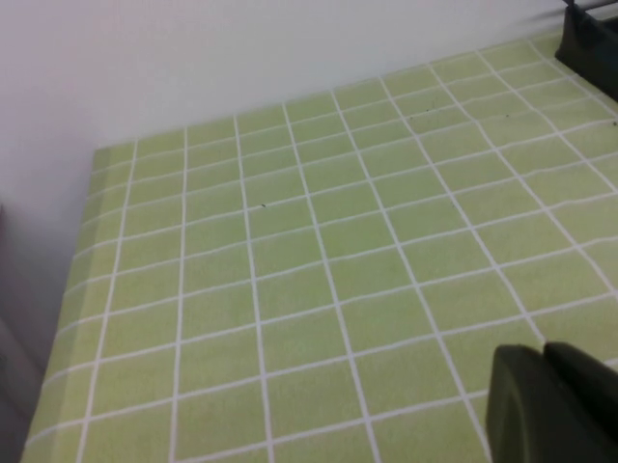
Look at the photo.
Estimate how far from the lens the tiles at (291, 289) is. 363 millimeters.
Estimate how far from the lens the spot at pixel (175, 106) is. 532 millimeters.
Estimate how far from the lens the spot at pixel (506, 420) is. 99 millimeters.
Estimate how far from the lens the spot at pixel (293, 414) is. 294 millimeters.
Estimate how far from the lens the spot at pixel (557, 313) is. 313 millimeters.
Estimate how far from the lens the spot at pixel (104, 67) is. 497 millimeters.
